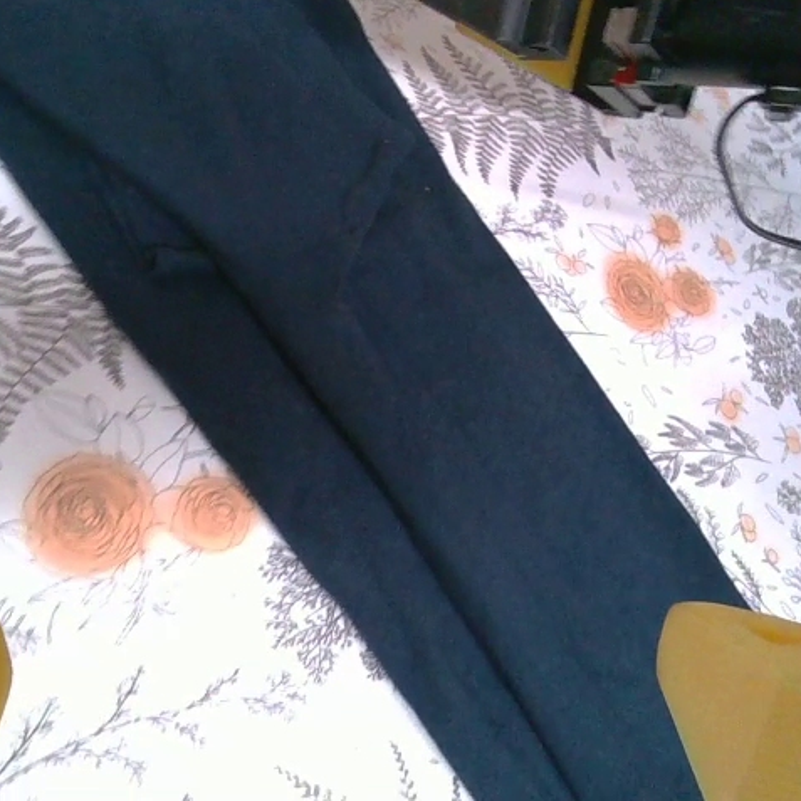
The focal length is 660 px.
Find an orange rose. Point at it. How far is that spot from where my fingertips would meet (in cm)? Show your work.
Where the fingertips would meet: pixel (332, 638), depth ≈ 9.4 cm
Orange rose: pixel (88, 514), depth ≈ 21.3 cm
Forward = object depth - fingertip depth = 21.3 - 9.4 = 11.9 cm
Right of the fingertips ≈ -7.8 cm
Down from the fingertips ≈ 0.3 cm
Straight-line distance = √(forward² + right² + down²) = √(11.9² + (-7.8)² + 0.3²) = 14.2 cm
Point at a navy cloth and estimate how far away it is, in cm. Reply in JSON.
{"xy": [222, 155], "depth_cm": 25.2}
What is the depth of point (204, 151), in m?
0.250
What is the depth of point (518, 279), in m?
0.307
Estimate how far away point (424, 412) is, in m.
0.263
